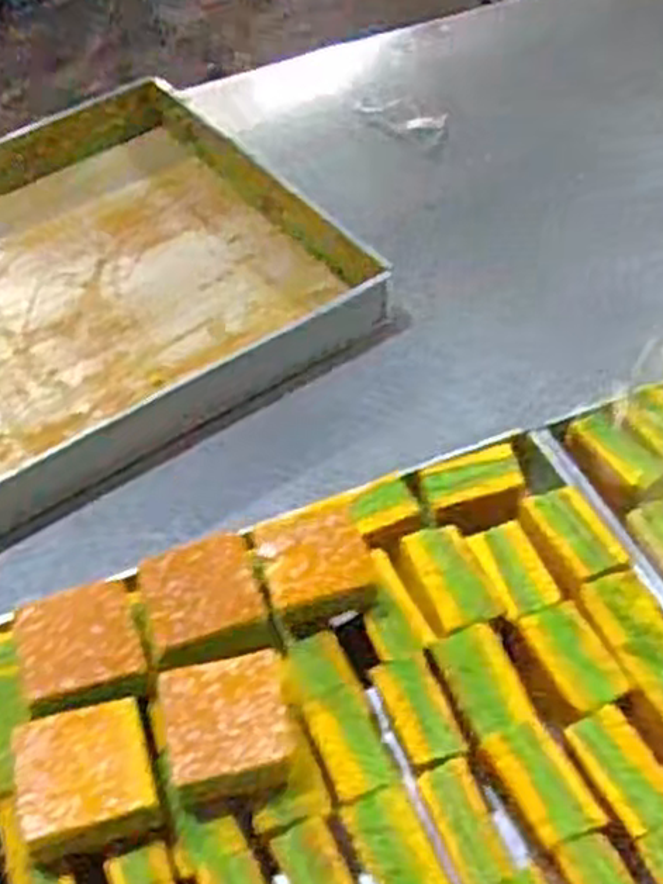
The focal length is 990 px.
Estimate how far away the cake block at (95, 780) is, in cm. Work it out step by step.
Opposite edges: (13, 799), (153, 766)
True size ~ 8.2 cm
Apparent size = sqrt((153 - 13)**2 + (799 - 766)**2) = 144 px
Depth = focal length * true size / apparent size = 990 * 8.2 / 144 = 56.4 cm
